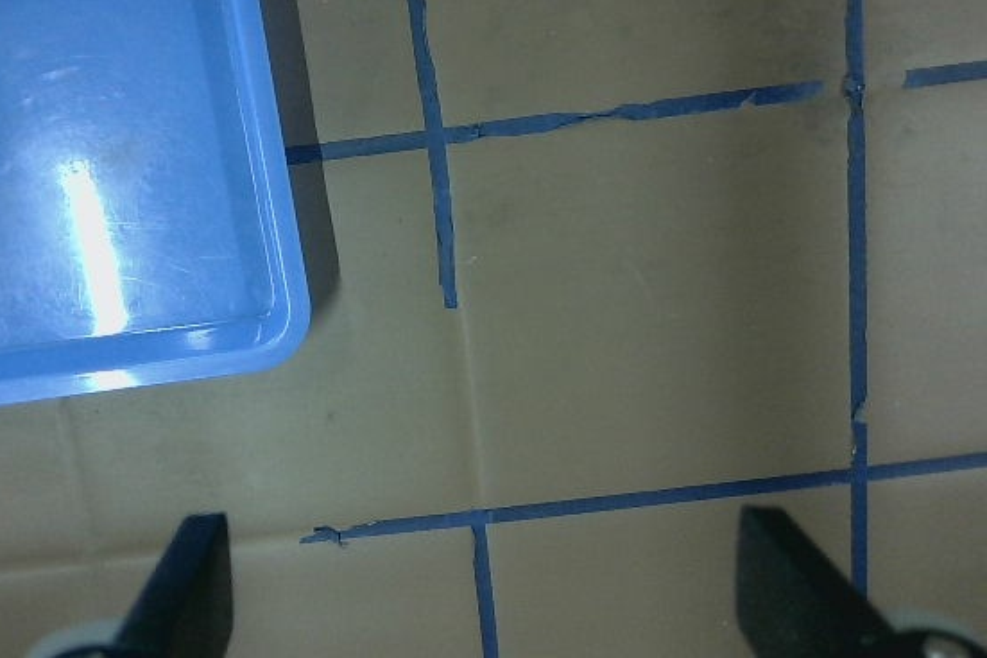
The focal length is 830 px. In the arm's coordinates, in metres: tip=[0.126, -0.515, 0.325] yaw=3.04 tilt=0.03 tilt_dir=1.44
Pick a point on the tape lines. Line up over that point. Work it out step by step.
Tape lines: pixel (434, 138)
Spot straight below the gripper: (443, 253)
Error right in the picture ≈ -0.004 m
Error up in the picture ≈ 0.066 m
Picture right, in the arm's axes = (cos(yaw), sin(yaw)) = (cos(3.04), sin(3.04)) = (-0.995, 0.101)
Picture up, in the arm's axes = (-sin(yaw), cos(yaw)) = (-0.101, -0.995)
Move = error right × picture right + error up × picture up = -0.004 × (-0.995, 0.101) + 0.066 × (-0.101, -0.995) = (-0.003, -0.066) m
New position = tip + move = (0.126, -0.515) + (-0.003, -0.066) = (0.123, -0.581) m
Distance to move = √((-0.003)² + (-0.066)²) = 0.066 m
Lined up already (within 0.02 m)? 0.066 ≥ 0.02, so no
